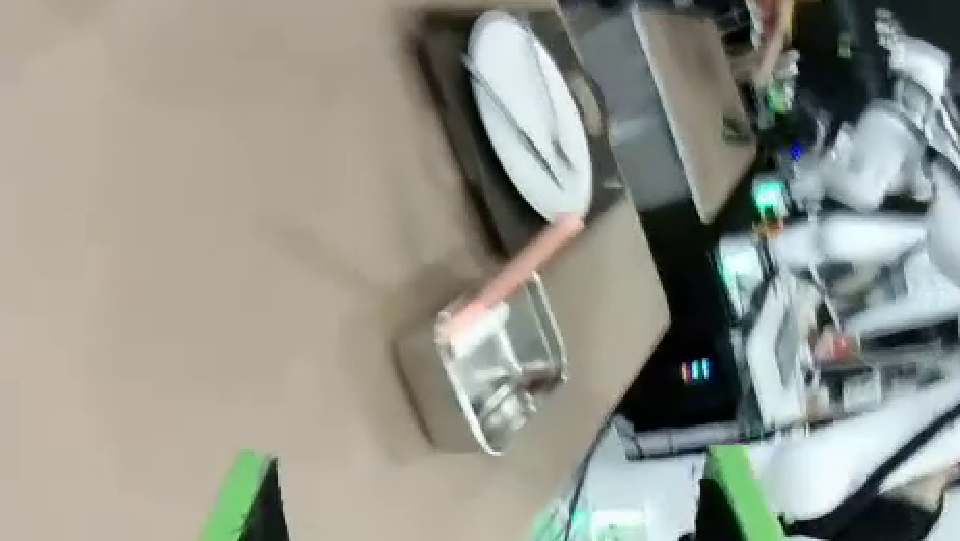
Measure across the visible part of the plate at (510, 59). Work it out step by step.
Physical span ≈ 25.6 cm
Edge pixels: (482, 16), (575, 212)
Span in the image = √((575 − 482)² + (212 − 16)²) = 217 px
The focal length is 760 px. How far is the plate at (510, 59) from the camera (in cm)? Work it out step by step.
Depth = focal length × physical span ÷ span in the image = 760 × 25.6 ÷ 217 = 89.7 cm
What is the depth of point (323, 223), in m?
0.56
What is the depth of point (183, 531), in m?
0.39
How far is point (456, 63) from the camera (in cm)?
77.7
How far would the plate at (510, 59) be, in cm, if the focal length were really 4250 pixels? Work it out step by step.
Depth = focal length × physical span ÷ span in the image = 4250 × 25.6 ÷ 217 = 501.4 cm
